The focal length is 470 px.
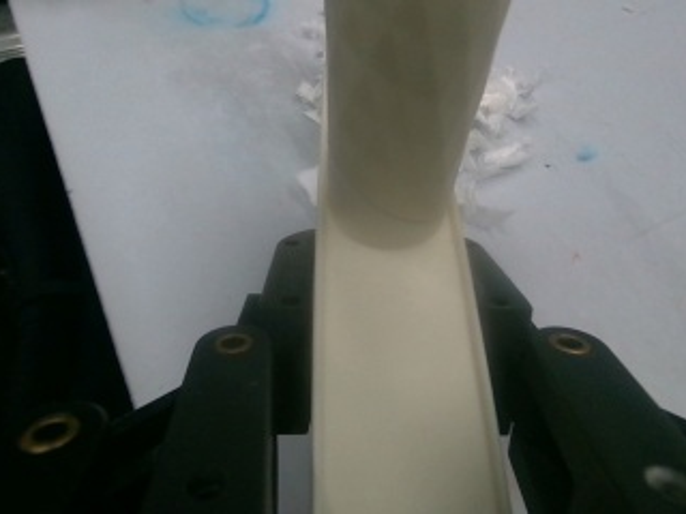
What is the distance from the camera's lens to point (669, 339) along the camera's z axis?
18.8 cm

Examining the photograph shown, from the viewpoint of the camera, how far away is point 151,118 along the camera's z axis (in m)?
0.216

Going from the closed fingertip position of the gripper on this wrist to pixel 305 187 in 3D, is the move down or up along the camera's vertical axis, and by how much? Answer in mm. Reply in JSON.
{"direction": "up", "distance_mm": 37}

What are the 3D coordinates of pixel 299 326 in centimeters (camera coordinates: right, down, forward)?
(-0.8, 1.2, 8.0)

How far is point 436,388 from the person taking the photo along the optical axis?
0.241ft

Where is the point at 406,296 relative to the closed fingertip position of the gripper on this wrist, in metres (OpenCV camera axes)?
(0.004, 0.001, -0.029)

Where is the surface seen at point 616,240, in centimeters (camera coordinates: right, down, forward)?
(12.2, -0.7, 20.8)

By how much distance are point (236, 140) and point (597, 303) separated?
0.564 feet

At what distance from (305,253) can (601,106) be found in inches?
8.81

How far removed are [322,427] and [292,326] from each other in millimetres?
18

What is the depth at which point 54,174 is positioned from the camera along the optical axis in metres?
0.248

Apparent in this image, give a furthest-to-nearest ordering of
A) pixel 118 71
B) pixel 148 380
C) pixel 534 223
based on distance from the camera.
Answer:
1. pixel 118 71
2. pixel 534 223
3. pixel 148 380

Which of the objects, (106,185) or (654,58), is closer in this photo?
(106,185)

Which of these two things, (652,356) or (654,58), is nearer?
(652,356)

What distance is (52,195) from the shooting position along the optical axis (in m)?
0.243

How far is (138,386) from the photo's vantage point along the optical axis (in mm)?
162

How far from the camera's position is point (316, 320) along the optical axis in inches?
3.15

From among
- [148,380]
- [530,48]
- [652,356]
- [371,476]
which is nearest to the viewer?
[371,476]

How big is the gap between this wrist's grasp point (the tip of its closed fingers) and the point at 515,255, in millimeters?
110

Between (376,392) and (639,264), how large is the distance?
182 mm

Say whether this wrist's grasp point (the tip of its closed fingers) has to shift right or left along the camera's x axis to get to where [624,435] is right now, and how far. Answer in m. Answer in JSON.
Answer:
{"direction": "right", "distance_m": 0.025}

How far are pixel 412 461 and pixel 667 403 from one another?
0.520 ft

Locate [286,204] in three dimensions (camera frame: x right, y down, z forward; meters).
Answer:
(-0.024, -0.023, 0.201)

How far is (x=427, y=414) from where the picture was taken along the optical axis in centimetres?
7.1

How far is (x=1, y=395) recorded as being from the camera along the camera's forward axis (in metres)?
0.204

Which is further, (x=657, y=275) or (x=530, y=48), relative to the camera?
(x=530, y=48)

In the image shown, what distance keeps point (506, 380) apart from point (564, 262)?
140mm
